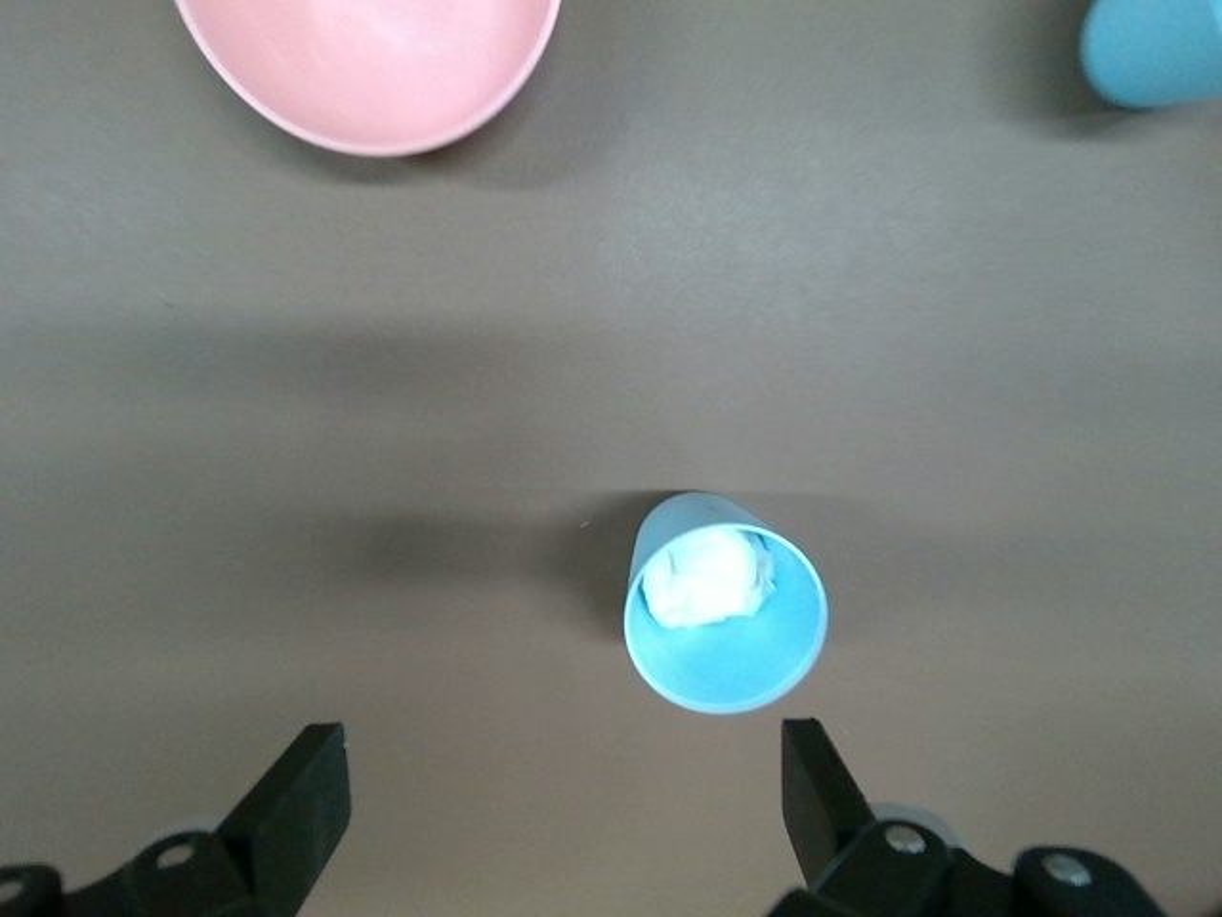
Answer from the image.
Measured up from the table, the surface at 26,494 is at 0.0 centimetres.
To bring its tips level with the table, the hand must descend 18.7 centimetres.
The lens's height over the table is 33.3 centimetres.
